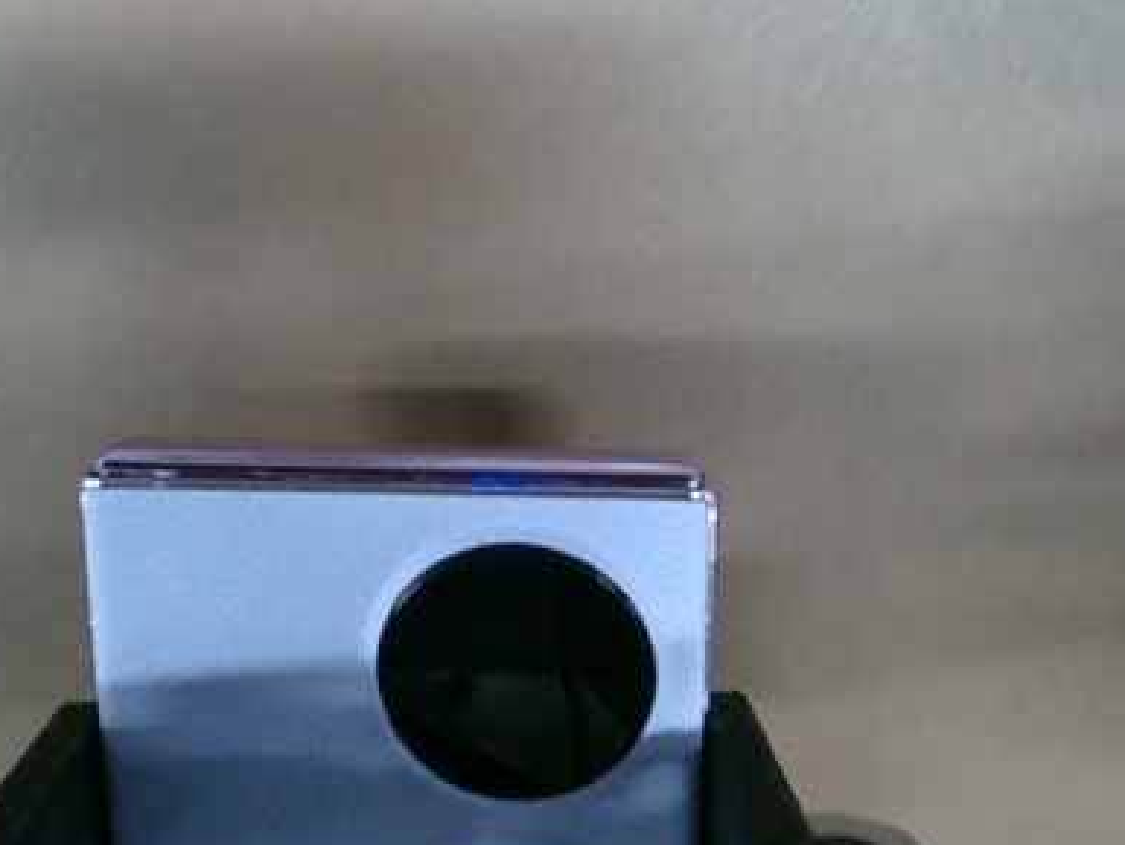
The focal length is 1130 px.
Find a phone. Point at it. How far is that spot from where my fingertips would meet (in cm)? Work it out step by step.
Where the fingertips would meet: at (404, 733), depth ≈ 16.4 cm
Phone: at (403, 674), depth ≈ 12.9 cm
Forward = object depth − fingertip depth = 12.9 − 16.4 = -3.5 cm
Right of the fingertips ≈ 0.2 cm
Down from the fingertips ≈ -2.0 cm
Distance = √(forward² + right² + down²) = √((-3.5)² + 0.2² + (-2.0)²) = 4.0 cm
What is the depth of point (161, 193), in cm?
17.6
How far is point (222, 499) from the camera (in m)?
0.127
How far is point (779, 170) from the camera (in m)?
0.172
